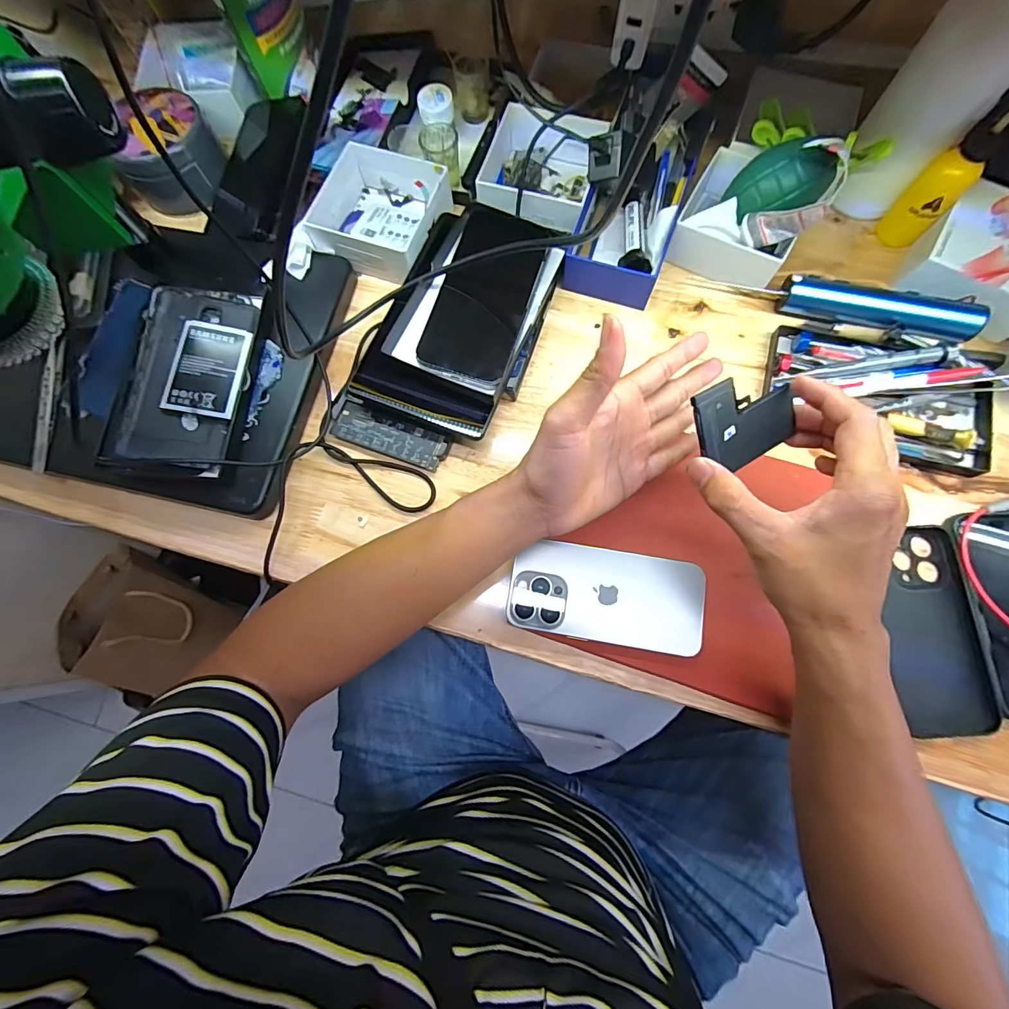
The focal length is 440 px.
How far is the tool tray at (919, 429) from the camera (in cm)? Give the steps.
Opposite edges: (763, 382), (993, 418)
Actual span across the line of sight: about 19.4 cm
Apparent span = sqrt((993 - 763)^2 + (418 - 382)^2) = 233 px
Depth = focal length * actual span / apparent span = 440 * 19.4 / 233 = 36.6 cm
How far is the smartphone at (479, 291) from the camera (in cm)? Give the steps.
Opposite edges: (512, 216), (453, 374)
Actual span across the line of sight: about 14.2 cm
Apparent span = sqrt((512 - 453)^2 + (374 - 216)^2) = 169 px
Depth = focal length * actual span / apparent span = 440 * 14.2 / 169 = 37.0 cm
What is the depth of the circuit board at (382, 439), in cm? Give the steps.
Opposite edges: (334, 413), (444, 459)
Actual span across the line of sight: about 10.3 cm
Apparent span = sqrt((444 - 334)^2 + (459 - 413)^2) = 119 px
Depth = focal length * actual span / apparent span = 440 * 10.3 / 119 = 38.1 cm
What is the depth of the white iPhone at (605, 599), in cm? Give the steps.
Opposite edges: (510, 580), (703, 613)
Actual span across the line of sight: about 14.7 cm
Apparent span = sqrt((703 - 510)^2 + (613 - 580)^2) = 196 px
Depth = focal length * actual span / apparent span = 440 * 14.7 / 196 = 33.0 cm
